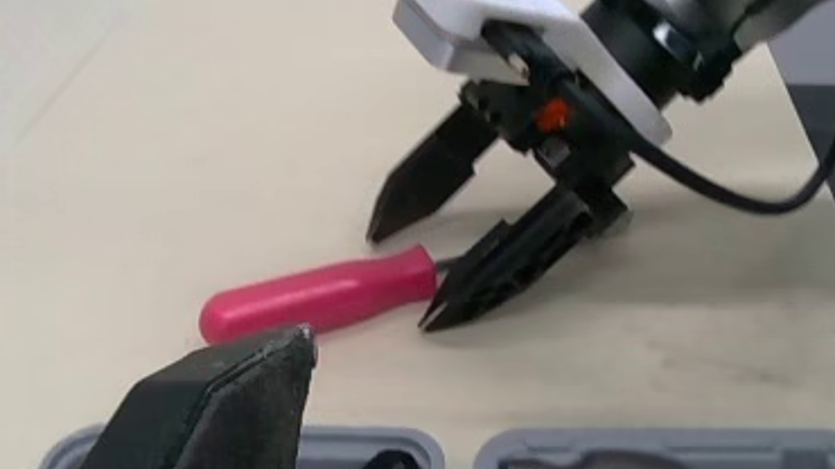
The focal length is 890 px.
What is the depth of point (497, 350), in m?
0.32
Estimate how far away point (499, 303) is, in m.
0.33
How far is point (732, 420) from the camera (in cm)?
29.3
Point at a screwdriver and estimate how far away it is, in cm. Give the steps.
Pixel: (341, 294)
Edges: (202, 329), (445, 268)
Apparent size = √((445 − 202)² + (329 − 268)²) = 251 px
Actual size ≈ 9.0 cm
Depth = focal length × actual size / apparent size = 890 × 9.0 / 251 = 31.9 cm
